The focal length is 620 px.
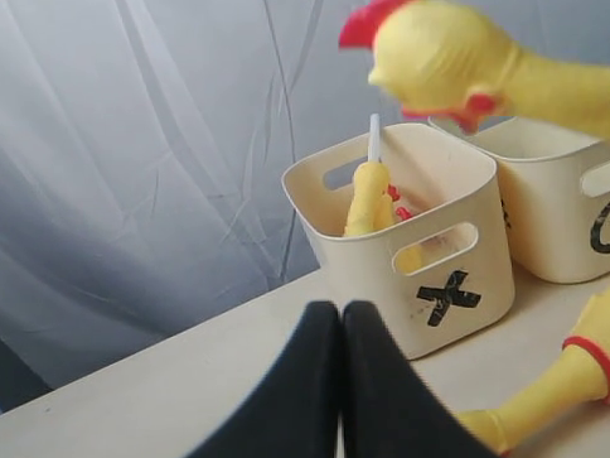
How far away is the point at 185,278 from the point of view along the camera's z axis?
0.936 metres

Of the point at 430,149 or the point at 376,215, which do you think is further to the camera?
the point at 430,149

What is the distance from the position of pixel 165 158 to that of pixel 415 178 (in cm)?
33.7

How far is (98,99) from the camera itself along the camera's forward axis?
31.12 inches

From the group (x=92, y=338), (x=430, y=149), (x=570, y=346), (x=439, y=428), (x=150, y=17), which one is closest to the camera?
(x=439, y=428)

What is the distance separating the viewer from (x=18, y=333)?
988 millimetres

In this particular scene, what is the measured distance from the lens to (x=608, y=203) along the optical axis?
1.811 ft

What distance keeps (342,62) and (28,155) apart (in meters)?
0.425

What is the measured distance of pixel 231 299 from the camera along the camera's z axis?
0.962 metres

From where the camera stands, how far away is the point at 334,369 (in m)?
0.094

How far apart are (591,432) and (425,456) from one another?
44.6 centimetres

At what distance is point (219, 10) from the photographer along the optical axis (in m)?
0.771

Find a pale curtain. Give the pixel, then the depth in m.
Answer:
(124,93), 0.793 m

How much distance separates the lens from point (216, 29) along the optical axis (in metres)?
0.779

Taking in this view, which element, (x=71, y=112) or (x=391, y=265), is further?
(x=71, y=112)

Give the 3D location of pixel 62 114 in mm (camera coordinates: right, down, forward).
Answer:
(-304, -145, 793)

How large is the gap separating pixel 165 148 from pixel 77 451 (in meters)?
0.378

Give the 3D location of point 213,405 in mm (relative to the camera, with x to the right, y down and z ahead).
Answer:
(-87, 169, 623)
